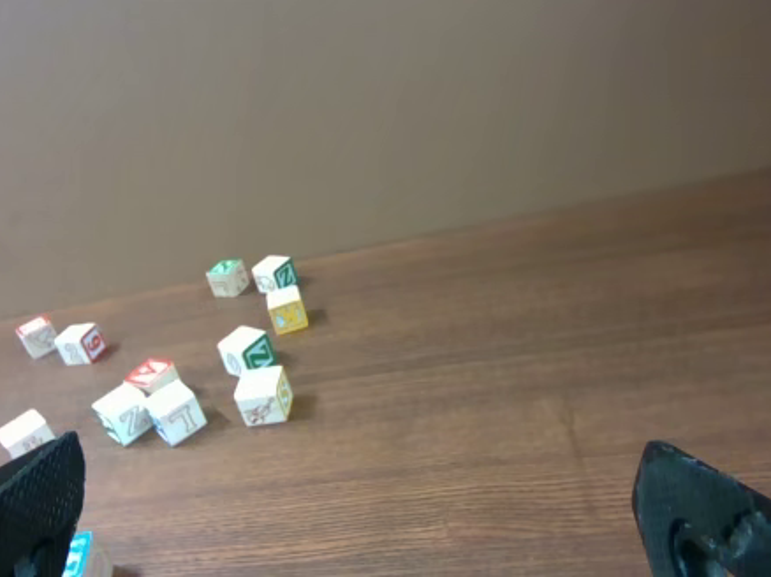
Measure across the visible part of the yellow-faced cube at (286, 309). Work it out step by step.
Actual span ≈ 4.1 cm
Opposite edges: (279, 288), (293, 330)
Span in the image = sqrt((293 - 279)^2 + (330 - 288)^2) = 44 px
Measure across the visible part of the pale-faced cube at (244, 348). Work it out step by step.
Actual span ≈ 3.8 cm
Opposite edges: (222, 356), (268, 341)
Span in the image = sqrt((268 - 222)^2 + (356 - 341)^2) = 48 px
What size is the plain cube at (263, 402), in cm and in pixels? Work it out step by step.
Actual span ≈ 3.8 cm
Opposite edges: (257, 369), (268, 423)
Span in the image = sqrt((268 - 257)^2 + (423 - 369)^2) = 55 px
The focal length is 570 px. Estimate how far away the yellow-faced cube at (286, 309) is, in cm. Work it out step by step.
Depth = focal length * actual span / span in the image = 570 * 4.1 / 44 = 53.1 cm
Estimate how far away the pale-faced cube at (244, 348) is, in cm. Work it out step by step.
Depth = focal length * actual span / span in the image = 570 * 3.8 / 48 = 45.1 cm
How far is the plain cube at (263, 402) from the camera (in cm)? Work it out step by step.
Depth = focal length * actual span / span in the image = 570 * 3.8 / 55 = 39.4 cm
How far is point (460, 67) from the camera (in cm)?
55.3
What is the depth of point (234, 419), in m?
0.411
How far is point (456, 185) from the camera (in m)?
0.603
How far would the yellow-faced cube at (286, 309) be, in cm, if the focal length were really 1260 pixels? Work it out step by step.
Depth = focal length * actual span / span in the image = 1260 * 4.1 / 44 = 117.4 cm
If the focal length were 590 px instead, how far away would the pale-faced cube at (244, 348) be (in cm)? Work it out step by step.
Depth = focal length * actual span / span in the image = 590 * 3.8 / 48 = 46.7 cm
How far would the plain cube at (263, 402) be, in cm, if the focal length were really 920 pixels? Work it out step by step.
Depth = focal length * actual span / span in the image = 920 * 3.8 / 55 = 63.6 cm
